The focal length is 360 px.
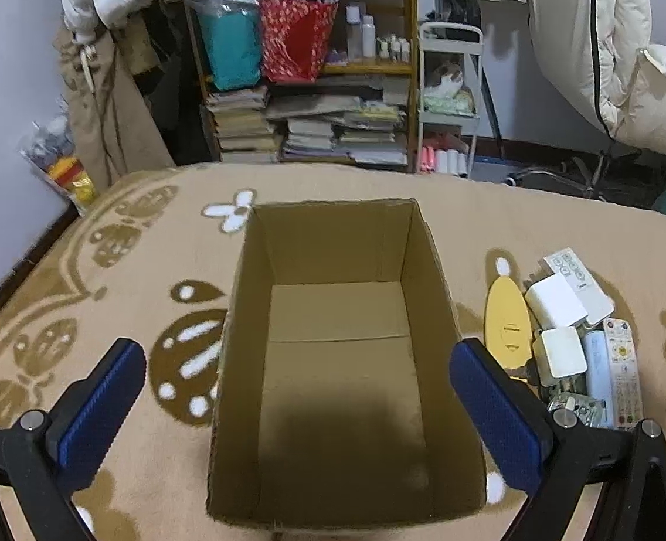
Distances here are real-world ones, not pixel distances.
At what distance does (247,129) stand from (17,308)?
0.923m

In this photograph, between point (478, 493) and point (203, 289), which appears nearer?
point (478, 493)

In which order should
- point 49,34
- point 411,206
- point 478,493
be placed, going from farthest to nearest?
point 49,34 → point 411,206 → point 478,493

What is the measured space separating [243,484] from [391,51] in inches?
45.12

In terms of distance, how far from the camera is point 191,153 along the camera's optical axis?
122.4 cm

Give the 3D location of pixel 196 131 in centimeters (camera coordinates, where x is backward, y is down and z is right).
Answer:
(-116.8, -49.9, -48.9)

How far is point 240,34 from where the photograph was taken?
836mm

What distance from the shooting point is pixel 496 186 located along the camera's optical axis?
1.692 ft

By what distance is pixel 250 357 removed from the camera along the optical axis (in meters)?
0.269

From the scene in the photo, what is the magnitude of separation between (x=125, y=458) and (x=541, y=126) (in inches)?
64.04

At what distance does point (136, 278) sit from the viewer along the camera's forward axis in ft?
1.306

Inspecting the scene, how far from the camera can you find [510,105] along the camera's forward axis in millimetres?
1208

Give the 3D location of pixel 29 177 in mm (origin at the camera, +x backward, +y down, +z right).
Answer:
(-881, -294, -1032)

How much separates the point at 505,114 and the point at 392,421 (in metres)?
1.368

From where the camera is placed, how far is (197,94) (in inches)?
42.35

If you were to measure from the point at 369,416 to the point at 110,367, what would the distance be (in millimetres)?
243

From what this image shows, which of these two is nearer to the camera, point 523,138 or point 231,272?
point 231,272

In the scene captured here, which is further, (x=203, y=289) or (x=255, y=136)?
(x=255, y=136)

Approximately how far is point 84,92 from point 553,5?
4.557 feet

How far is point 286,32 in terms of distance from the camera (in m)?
0.809

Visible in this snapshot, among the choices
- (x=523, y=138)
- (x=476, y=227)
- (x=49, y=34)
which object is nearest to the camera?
(x=476, y=227)

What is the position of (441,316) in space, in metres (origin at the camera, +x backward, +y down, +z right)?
(-0.245, 0.033, 0.076)

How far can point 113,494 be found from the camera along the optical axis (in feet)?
0.735
